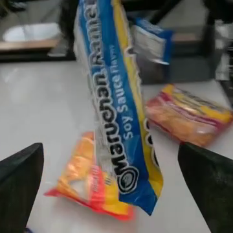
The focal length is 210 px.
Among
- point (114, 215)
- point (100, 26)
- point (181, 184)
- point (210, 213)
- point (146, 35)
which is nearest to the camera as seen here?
point (210, 213)

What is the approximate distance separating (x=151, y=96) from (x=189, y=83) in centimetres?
9.7

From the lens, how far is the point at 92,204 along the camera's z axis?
25.7cm

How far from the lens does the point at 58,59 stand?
61.8 centimetres

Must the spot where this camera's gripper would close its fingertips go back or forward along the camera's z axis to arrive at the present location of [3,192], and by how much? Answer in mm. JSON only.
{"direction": "back", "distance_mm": 46}

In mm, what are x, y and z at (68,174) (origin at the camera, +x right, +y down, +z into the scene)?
(-67, 81, 285)

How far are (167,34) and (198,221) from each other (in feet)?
1.084

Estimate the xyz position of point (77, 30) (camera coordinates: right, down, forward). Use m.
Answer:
(-0.026, -0.057, 0.137)

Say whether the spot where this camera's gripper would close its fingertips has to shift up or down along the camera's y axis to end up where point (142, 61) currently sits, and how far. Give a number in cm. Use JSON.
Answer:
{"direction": "up", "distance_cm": 14.2}

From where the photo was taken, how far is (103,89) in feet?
0.438

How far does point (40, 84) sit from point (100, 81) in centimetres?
44.3

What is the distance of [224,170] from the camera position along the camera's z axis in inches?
3.12

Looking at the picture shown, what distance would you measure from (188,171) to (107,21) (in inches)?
3.90

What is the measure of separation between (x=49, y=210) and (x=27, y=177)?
23.4 cm

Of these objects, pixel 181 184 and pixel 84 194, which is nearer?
pixel 84 194

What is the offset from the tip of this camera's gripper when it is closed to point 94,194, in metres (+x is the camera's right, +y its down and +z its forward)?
(-0.027, 0.080, 0.156)

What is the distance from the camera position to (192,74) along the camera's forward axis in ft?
1.584

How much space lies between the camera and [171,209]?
0.280m

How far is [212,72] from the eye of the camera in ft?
1.594

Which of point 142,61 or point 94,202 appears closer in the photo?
point 94,202

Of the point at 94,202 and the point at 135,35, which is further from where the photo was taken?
the point at 135,35

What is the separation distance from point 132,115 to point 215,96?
0.374 metres

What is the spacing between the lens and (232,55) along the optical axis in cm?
60.1

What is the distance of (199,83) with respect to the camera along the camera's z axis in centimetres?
49.3

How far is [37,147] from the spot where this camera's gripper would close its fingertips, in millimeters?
39

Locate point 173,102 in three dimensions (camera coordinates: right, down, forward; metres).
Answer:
(0.101, -0.025, 0.390)

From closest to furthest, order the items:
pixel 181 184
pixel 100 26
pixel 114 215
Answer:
pixel 100 26 → pixel 114 215 → pixel 181 184
